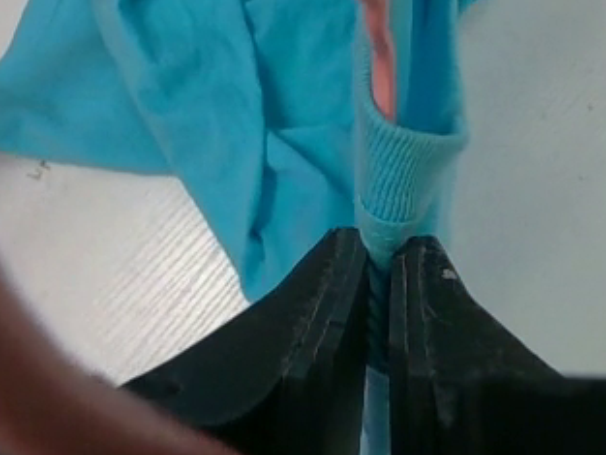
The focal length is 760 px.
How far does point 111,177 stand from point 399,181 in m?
0.344

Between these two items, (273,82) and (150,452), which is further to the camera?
(273,82)

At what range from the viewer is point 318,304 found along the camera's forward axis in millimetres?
104

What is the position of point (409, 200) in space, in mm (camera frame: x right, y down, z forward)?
(19, -5, 133)

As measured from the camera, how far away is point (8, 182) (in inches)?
18.35

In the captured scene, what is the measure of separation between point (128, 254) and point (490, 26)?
0.241 meters

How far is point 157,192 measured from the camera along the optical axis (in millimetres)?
444

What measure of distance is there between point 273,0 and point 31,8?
15.2 centimetres

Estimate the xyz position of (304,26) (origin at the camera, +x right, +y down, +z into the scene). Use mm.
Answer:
(1, -112, 417)

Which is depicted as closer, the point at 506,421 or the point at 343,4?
the point at 506,421

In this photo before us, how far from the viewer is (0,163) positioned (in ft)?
1.538

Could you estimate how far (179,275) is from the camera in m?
0.437

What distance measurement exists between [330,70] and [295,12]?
0.038m

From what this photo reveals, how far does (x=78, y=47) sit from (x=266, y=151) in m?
0.139

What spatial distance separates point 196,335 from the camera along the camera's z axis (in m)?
0.431

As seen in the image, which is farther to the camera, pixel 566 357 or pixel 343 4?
pixel 343 4

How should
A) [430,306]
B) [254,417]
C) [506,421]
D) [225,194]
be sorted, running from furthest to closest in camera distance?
[225,194], [430,306], [254,417], [506,421]

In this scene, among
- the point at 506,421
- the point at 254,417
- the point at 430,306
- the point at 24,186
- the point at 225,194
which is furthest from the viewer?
the point at 24,186

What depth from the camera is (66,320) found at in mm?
449

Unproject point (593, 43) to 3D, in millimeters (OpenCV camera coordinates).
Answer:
(159, -101, 394)

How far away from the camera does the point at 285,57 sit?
0.416 metres

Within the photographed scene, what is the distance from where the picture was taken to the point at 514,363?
8.1 centimetres
